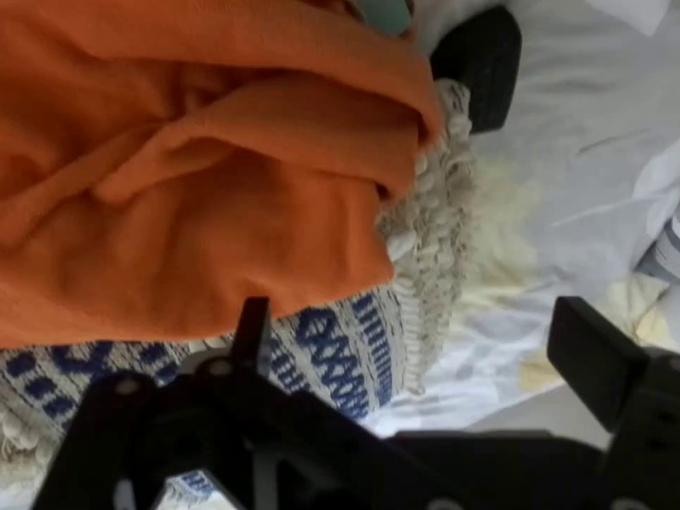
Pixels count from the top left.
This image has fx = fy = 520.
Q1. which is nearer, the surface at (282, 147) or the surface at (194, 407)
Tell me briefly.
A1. Going with the surface at (194, 407).

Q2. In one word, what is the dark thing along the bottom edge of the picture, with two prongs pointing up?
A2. Gripper

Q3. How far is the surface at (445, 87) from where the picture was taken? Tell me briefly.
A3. Approximately 34.2 cm.

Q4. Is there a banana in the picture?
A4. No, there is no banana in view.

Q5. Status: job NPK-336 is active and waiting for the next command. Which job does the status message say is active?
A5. The active job is NPK-336.

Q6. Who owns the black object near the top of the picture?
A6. Can't tell from a photo.

